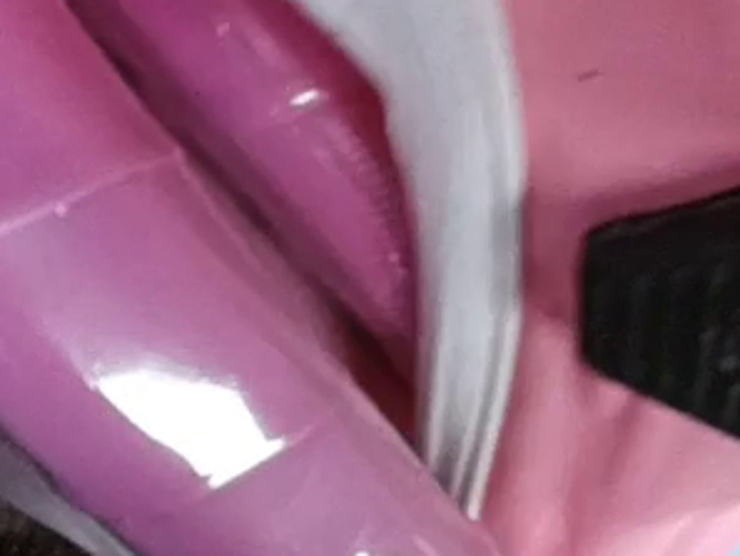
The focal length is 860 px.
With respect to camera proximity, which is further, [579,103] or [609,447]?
[609,447]

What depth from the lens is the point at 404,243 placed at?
7.8 cm

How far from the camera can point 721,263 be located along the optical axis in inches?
2.74

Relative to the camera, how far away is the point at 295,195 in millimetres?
75

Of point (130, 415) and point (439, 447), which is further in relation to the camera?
point (439, 447)

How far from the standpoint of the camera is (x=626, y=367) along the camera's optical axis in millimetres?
82

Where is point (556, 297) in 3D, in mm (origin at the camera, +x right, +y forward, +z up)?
(19, 85, -2)

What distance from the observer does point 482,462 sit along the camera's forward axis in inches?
3.70

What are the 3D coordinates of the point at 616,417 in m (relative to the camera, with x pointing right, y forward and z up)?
(0.027, 0.092, -0.016)

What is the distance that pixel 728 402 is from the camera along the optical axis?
7.9 cm

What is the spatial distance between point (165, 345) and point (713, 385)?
0.051m

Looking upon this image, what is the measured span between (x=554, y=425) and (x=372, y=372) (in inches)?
0.85

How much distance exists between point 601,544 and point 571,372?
0.025 m

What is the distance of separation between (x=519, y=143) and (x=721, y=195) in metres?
0.019

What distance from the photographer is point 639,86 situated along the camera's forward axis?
2.63 inches

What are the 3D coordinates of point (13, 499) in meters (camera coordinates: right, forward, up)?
(-0.046, 0.101, -0.028)

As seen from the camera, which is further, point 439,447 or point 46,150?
point 439,447

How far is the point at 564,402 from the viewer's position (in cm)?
9.1

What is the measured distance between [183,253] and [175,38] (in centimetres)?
1.8

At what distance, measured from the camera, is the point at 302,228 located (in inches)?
3.02
